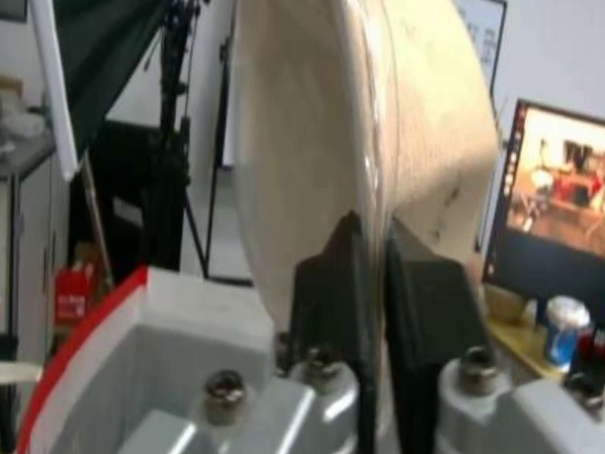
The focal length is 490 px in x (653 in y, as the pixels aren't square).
Input: For the spot at 213,139 and the spot at 376,182, which is farther from the camera?
[A] the spot at 213,139
[B] the spot at 376,182
Output: [A] the spot at 213,139
Input: What is the depth separation between the spot at 537,121 and the spot at 140,99, the farther of the two?
[A] 2.19 meters
[B] 0.87 meters
[C] 1.38 meters
Output: [C] 1.38 meters
Input: Please compute the straight-line distance between the spot at 93,248 and the spot at 140,99.
[A] 0.40 meters
[B] 0.99 meters
[C] 1.56 meters
[D] 0.63 meters
Output: [D] 0.63 meters
Input: Report the depth value at the spot at 207,57.
[A] 2.45 meters
[B] 1.24 meters
Output: [A] 2.45 meters
Input: Which one is more in the foreground, the spot at 93,248 or the spot at 558,146?
[A] the spot at 93,248
[B] the spot at 558,146
Output: [B] the spot at 558,146
Input: I need the actual distance from the spot at 207,57 to the spot at 213,139, not the on-screen one.
[A] 0.44 meters
[B] 0.30 meters
Output: [B] 0.30 meters
Input: Estimate the distance that separates the spot at 558,146 and the spot at 537,121.
[A] 0.15 meters
[B] 0.07 meters
Output: [B] 0.07 meters
